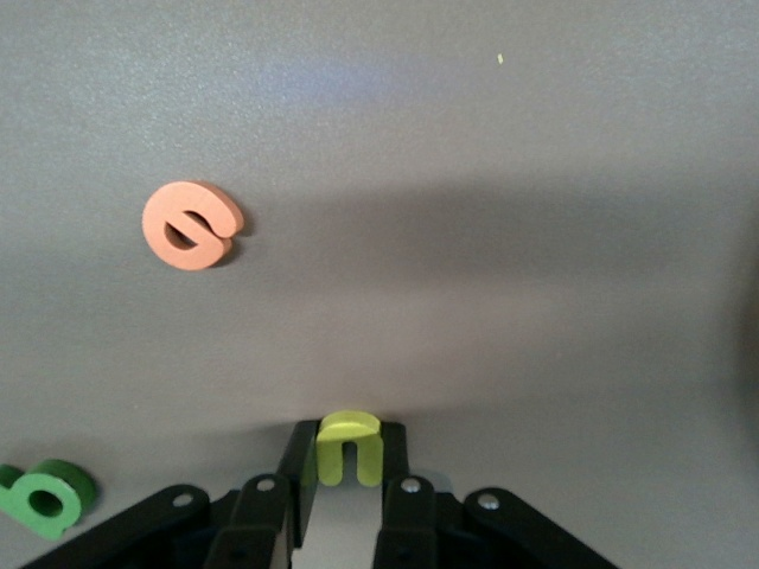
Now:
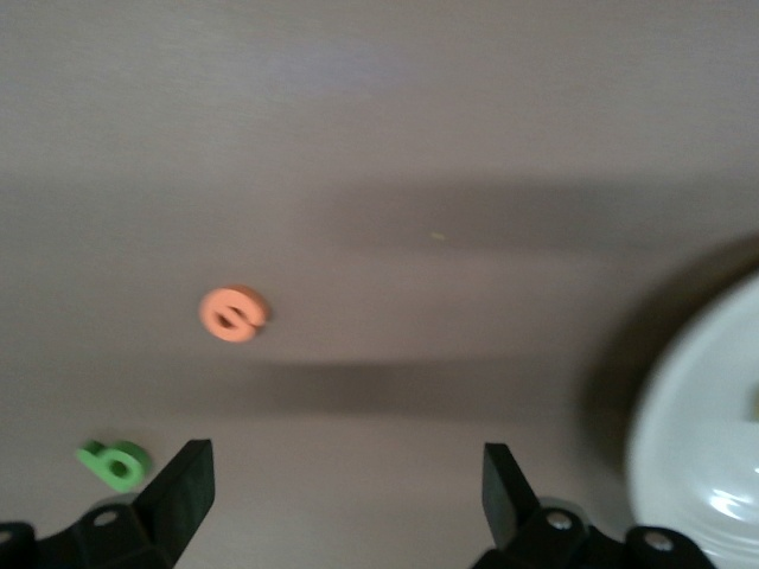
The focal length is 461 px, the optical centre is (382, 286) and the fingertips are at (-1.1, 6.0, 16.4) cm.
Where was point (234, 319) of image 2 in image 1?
[193, 230]
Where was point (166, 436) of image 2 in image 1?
[119, 446]
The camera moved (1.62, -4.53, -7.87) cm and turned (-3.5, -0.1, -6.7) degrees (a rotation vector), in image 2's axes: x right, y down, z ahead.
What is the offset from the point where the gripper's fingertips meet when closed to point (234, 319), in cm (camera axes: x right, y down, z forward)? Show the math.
Match in image 1: (193, 230)
Lens distortion: small
Corrected for the turn = (193, 230) rotated by (3.5, 0.1, 6.7) degrees = (201, 179)
Parallax in y = 179 - 319 = -140 px
Pixels from centre = 179 - 286 = -107 px
Depth = (focal length × move down - pixels from centre × move ahead) / parallax = (461 × (-4.53) - (-107) × (-7.87)) / (-140) = (-2088.33 - 842.09) / (-140) = -2930.42 / (-140) = 20.9 cm
Right of the camera = (x - centre x) × depth / focal length = (234 - 382) × 20.9 / 461 = -6.7 cm
Down from the camera = (y - centre y) × depth / focal length = (319 - 286) × 20.9 / 461 = 1.5 cm
From the fingertips = (right, down, depth) - fingertips = (-6.7, 1.5, 20.9) - (-1.1, 6.0, 16.4) = (-5.6, -4.5, 4.5) cm
Would the fingertips close on that exact spot? no
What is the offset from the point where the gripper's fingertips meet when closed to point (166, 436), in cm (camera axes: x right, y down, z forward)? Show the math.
Match in image 1: (119, 446)
Lens distortion: small
Corrected for the turn = (119, 446) rotated by (3.5, 0.1, 6.7) degrees = (110, 384)
Parallax in x = 110 - 166 = -56 px
Pixels from centre = 110 - 382 = -272 px
Depth = (focal length × move right - pixels from centre × move ahead) / parallax = (461 × 1.62 - (-272) × (-7.87)) / (-56) = (746.82 - 2140.64) / (-56) = -1393.82 / (-56) = 24.9 cm
Right of the camera ≈ -11.7 cm
Down from the camera ≈ 8.2 cm
From the fingertips = (right, down, depth) - fingertips = (-11.7, 8.2, 24.9) - (-1.1, 6.0, 16.4) = (-10.6, 2.2, 8.5) cm
Would the fingertips close on that exact spot? no
